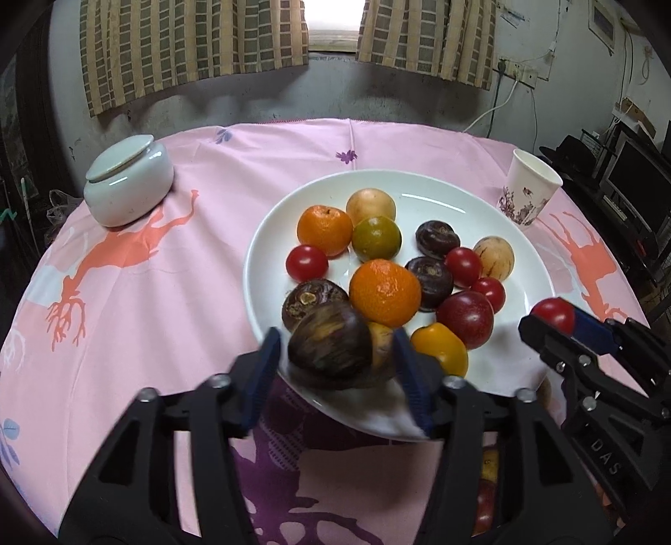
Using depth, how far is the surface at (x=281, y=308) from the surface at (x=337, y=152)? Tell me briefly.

Roughly 25.5 cm.

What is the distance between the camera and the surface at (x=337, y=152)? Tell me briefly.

About 33.6 cm.

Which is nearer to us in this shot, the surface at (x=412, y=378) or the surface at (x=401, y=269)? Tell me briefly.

Going with the surface at (x=412, y=378).

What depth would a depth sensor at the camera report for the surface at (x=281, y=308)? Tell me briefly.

Looks like 16.9 cm.

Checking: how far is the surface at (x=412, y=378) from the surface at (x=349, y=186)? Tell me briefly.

Straight line: 20.9 cm.

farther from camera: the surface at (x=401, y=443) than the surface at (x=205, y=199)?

no

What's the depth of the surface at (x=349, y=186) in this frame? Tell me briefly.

Roughly 25.2 cm from the viewpoint.

